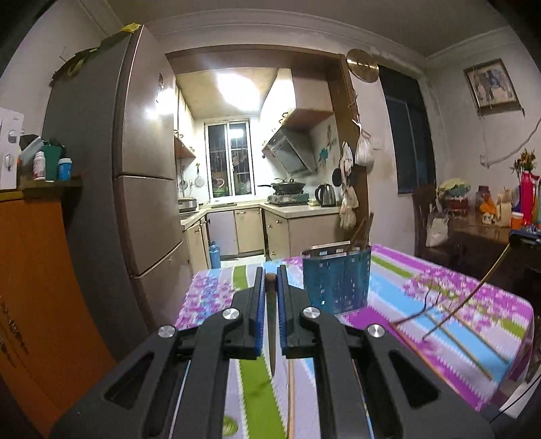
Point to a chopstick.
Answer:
[271, 338]

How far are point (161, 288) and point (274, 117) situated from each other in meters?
2.200

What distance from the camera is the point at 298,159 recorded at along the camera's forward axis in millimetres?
2330

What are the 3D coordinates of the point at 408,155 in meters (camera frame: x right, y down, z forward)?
(1.317, -0.653, 1.600)

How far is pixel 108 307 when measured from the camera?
580 millimetres

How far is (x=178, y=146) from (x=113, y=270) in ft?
6.716

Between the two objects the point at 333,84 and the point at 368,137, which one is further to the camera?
the point at 333,84

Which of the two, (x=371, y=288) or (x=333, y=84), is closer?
(x=371, y=288)

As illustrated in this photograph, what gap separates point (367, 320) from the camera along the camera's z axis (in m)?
0.354

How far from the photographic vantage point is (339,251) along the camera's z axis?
0.435 m

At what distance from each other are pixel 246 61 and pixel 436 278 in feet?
5.911

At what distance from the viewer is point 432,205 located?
62.97 inches

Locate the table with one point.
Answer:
[507, 314]

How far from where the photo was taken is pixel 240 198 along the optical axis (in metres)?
3.448

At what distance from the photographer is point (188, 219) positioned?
1.879 meters

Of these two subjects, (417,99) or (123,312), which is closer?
(123,312)

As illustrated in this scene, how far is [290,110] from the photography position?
1654 millimetres

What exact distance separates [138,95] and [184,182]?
8.956 ft

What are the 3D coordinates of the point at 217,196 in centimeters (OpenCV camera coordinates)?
(-91.7, -47.2, 343.2)
